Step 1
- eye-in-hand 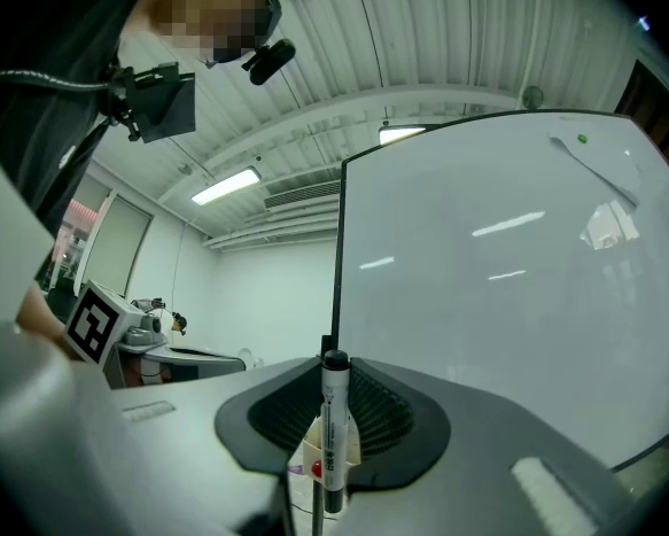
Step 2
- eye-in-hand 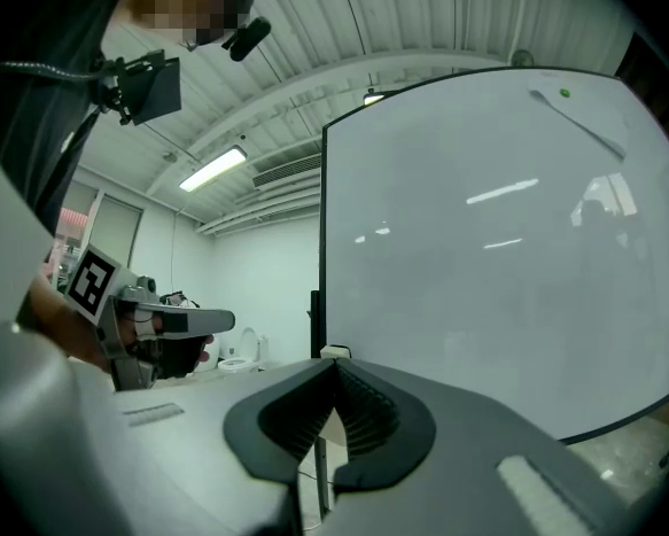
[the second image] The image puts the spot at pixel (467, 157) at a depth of 26 cm.
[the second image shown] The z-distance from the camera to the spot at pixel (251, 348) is 200 cm.
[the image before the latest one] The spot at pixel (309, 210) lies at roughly 217 cm from the camera.
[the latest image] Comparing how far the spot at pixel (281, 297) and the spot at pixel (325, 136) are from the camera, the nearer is the spot at pixel (325, 136).
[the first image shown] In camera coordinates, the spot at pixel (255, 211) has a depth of 261 cm.
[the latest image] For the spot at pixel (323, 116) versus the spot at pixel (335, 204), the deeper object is the spot at pixel (323, 116).
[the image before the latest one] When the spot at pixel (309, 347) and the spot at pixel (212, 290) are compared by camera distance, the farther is the spot at pixel (212, 290).
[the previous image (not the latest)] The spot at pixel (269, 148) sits 158 cm from the camera.
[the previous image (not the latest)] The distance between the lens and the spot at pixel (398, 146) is 44 cm.
